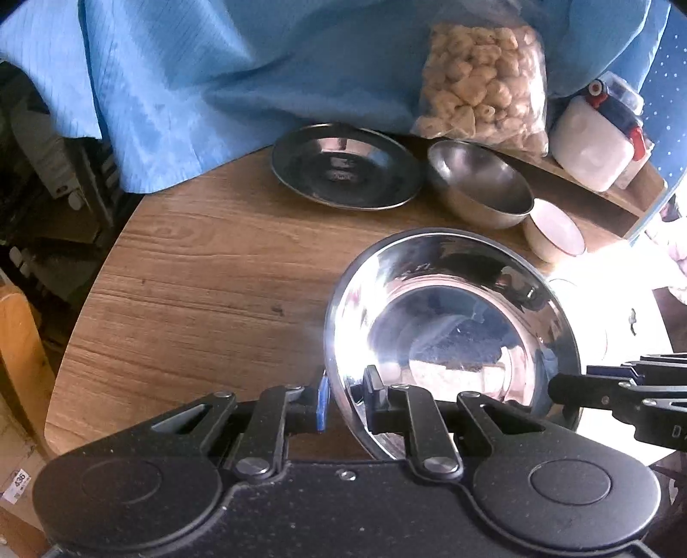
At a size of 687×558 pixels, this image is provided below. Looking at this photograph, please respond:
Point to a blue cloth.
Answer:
(215, 77)

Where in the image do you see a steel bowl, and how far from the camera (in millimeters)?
[481,185], 319 millimeters

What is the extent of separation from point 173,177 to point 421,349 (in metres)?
0.276

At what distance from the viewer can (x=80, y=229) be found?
27.4cm

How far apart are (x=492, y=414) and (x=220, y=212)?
0.885 ft

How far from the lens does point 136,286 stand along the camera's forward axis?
216 millimetres

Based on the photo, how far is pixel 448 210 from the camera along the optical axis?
0.968ft

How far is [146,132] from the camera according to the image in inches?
8.73

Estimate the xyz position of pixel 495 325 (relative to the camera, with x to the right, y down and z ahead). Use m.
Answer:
(0.099, 0.020, 0.196)

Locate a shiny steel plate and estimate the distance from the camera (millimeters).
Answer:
(451, 339), 190 millimeters

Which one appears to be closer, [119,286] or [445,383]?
[445,383]

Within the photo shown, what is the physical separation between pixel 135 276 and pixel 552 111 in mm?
506

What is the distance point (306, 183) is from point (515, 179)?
0.762 feet

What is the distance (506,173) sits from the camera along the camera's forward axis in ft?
1.033

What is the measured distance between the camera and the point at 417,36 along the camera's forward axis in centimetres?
27.4

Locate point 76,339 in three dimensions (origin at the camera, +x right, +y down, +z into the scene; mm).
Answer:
(-207, 34, 180)

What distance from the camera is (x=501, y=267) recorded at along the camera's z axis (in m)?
0.197

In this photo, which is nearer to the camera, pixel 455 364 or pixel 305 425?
pixel 305 425

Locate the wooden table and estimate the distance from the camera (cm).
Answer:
[193,279], 23.0 cm

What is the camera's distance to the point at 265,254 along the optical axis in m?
0.255

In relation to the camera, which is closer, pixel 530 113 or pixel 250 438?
pixel 250 438
